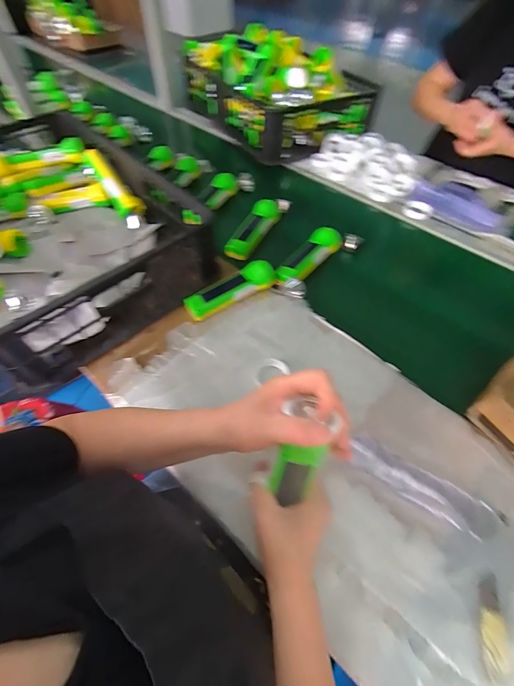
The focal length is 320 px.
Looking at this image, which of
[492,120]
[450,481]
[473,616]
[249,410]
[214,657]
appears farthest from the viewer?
[492,120]

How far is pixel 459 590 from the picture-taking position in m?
0.354

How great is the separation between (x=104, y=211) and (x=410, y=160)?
727 millimetres

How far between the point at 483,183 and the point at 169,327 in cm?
81.2

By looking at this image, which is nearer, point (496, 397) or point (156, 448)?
point (156, 448)

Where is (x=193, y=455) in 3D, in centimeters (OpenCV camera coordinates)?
(-6.7, 11.9, 33.9)

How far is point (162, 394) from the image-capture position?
0.479 m

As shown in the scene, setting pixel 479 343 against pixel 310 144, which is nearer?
pixel 479 343

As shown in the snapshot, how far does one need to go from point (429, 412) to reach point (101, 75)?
1.043 m

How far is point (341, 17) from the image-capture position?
80.37 inches

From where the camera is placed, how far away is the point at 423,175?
79.6 cm

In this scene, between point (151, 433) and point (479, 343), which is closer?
point (151, 433)

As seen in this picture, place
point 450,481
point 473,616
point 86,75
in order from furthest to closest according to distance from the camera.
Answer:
point 86,75 → point 450,481 → point 473,616

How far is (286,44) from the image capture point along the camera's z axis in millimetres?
791

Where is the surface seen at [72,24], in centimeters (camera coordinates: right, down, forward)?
(-37.9, -65.1, 66.0)

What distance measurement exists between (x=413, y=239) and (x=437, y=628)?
0.705m

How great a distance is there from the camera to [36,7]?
61.8 centimetres

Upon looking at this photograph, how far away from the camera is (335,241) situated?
643 millimetres

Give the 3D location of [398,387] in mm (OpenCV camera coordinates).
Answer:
(216, 68, 489)

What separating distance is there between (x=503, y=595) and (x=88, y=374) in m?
0.584

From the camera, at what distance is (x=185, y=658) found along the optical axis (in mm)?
193

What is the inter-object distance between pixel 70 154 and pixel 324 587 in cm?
77.7

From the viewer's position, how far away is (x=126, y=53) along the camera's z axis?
817 mm
